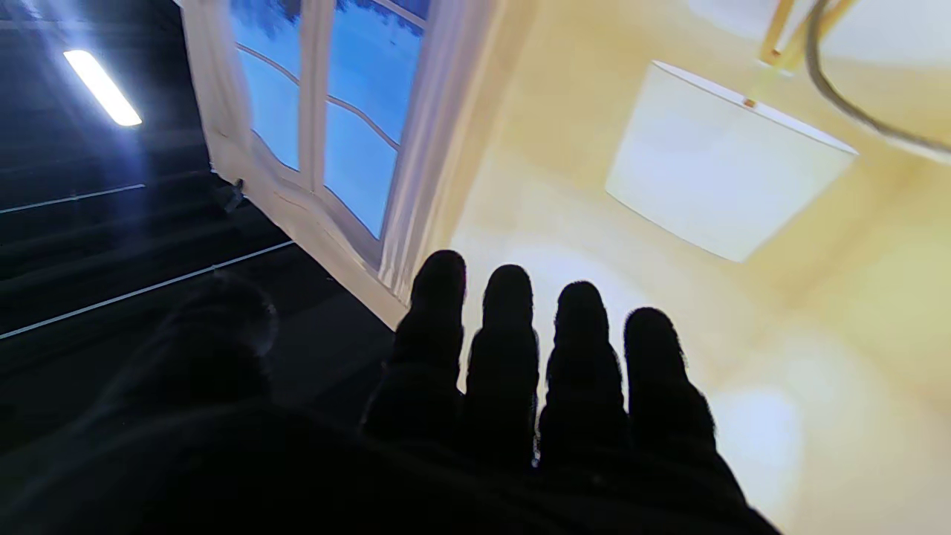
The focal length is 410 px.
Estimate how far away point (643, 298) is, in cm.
58.4
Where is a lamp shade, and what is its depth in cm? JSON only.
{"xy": [714, 165], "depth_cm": 48.5}
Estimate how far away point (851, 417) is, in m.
0.492
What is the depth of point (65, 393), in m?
2.111
